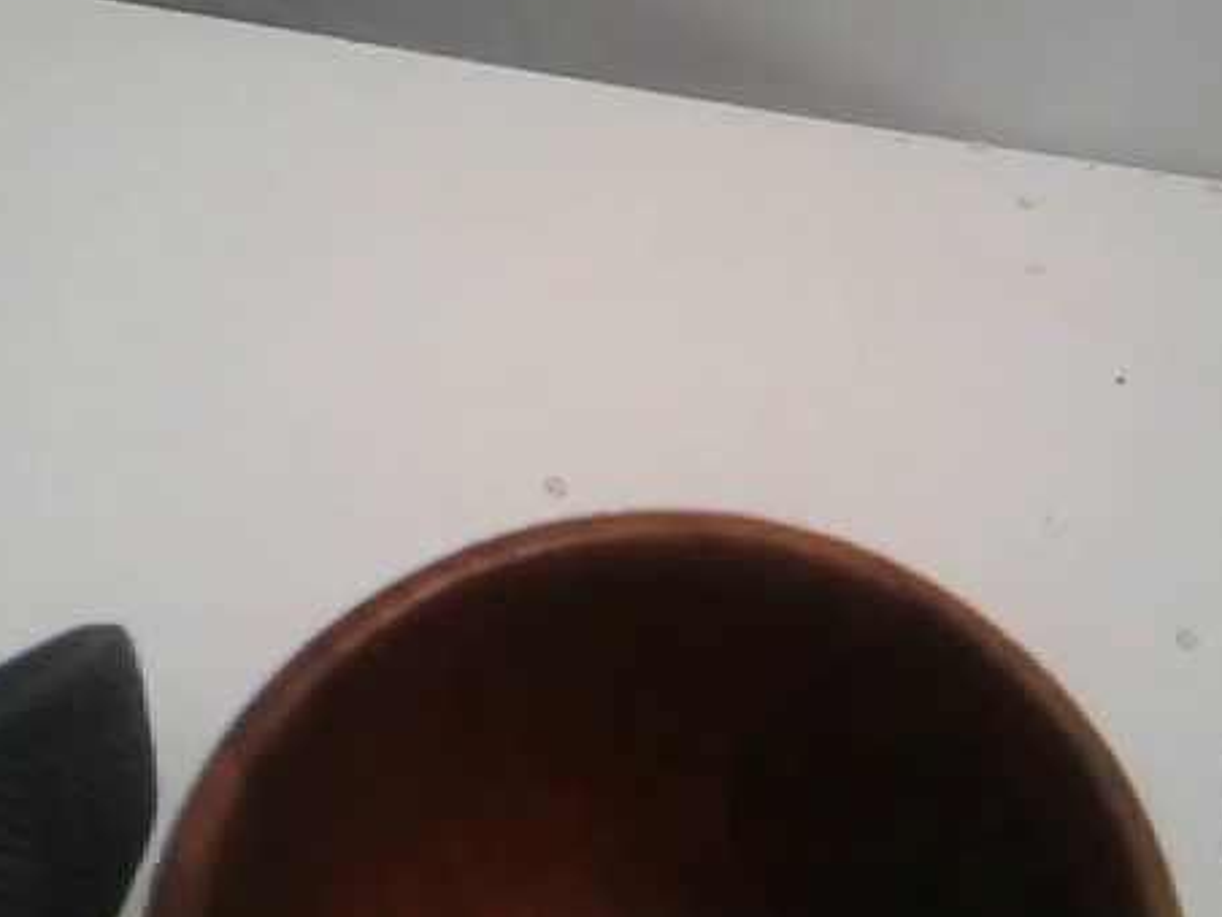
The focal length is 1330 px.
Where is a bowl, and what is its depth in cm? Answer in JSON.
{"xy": [652, 818], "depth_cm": 12.9}
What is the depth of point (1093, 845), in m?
0.094
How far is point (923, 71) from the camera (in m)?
0.345
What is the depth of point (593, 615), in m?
0.110
